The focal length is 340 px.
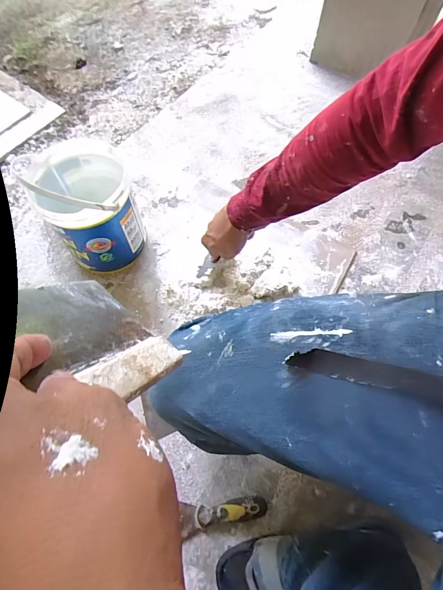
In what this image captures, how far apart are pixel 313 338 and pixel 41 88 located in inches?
57.51

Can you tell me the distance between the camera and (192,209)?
0.808 meters

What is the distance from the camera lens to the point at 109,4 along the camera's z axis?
1530 mm

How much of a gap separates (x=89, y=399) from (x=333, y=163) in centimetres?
37.3

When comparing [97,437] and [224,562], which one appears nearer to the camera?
[97,437]

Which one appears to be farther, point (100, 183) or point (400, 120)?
point (100, 183)

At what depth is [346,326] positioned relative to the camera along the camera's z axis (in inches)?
14.26

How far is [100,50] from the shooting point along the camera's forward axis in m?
1.413

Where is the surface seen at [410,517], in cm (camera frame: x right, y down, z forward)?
(15.2, 17.9, 27.5)

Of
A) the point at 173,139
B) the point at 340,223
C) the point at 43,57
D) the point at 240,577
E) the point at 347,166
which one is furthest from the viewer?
the point at 43,57

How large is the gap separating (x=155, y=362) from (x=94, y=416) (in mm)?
149

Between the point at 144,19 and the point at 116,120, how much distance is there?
2.146 ft

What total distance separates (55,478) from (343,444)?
0.951 ft

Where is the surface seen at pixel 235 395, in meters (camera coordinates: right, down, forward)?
(0.016, 0.112, 0.378)

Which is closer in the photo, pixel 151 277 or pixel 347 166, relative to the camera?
pixel 347 166

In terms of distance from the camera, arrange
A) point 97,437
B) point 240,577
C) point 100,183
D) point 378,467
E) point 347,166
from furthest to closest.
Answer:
point 100,183
point 240,577
point 347,166
point 378,467
point 97,437

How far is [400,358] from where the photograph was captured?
34.0 centimetres

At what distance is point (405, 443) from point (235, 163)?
0.753 metres

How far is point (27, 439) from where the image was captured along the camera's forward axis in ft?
0.329

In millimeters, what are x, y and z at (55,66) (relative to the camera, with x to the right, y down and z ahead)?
(-657, -904, 1354)

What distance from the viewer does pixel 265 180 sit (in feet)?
1.481

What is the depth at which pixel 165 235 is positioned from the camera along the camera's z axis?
2.533 ft

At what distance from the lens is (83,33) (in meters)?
1.454
